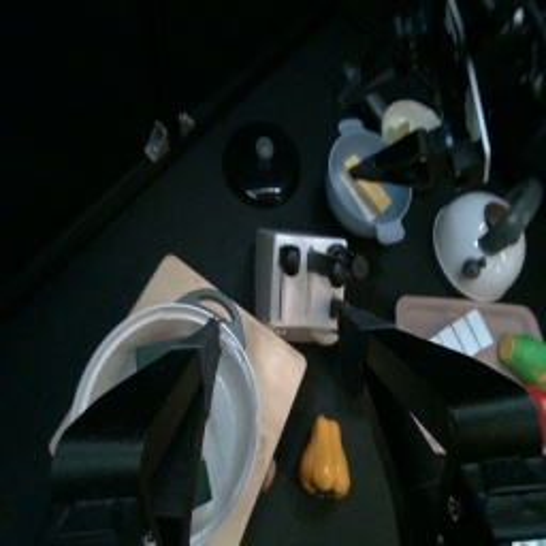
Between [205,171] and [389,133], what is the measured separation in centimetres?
29.9

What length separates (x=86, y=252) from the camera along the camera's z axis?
1.356 ft

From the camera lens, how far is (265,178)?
1.571 feet

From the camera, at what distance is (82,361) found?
1.222 ft

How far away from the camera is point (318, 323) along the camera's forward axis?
1.053 feet

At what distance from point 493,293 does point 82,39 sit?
53.5 cm

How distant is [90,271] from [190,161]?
17.6 centimetres

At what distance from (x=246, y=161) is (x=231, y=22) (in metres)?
0.149

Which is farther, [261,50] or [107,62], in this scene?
[261,50]

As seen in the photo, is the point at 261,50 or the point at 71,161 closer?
the point at 71,161

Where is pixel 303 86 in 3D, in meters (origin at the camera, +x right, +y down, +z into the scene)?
(0.051, -0.241, 0.566)

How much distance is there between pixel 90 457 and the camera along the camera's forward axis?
6.9 centimetres

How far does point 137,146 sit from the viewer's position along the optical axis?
43.3cm

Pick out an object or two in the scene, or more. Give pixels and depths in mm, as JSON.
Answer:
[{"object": "desk", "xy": [210, 218], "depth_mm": 455}]

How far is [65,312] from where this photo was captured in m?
0.386

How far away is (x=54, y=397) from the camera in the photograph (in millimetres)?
357

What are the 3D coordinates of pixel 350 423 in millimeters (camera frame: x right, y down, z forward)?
(90, 130, 391)

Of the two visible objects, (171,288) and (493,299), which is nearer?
(171,288)
